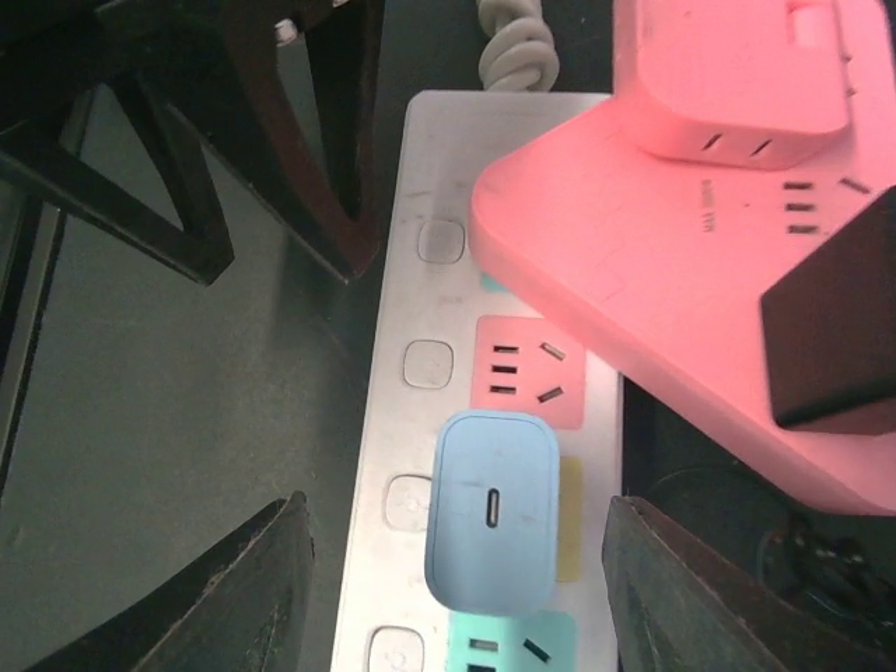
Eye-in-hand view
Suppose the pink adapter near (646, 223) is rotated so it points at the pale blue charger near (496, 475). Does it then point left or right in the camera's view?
left
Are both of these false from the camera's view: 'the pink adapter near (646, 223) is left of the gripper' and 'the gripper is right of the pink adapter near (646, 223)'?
yes
